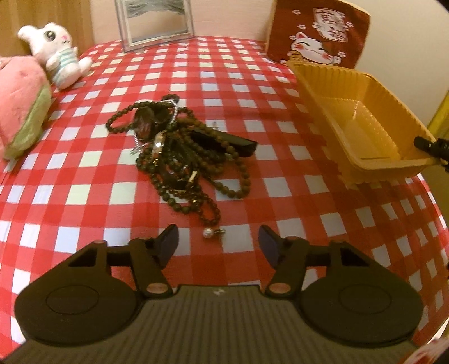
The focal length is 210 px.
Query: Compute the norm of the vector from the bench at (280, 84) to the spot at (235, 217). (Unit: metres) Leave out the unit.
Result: 0.32
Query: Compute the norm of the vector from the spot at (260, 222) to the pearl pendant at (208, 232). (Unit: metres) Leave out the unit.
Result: 0.05
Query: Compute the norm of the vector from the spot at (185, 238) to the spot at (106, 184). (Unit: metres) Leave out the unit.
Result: 0.11
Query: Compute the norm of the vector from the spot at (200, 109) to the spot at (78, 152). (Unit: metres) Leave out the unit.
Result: 0.18
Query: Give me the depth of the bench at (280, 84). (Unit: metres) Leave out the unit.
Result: 0.39
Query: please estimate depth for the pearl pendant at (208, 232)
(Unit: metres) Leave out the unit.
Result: 0.18
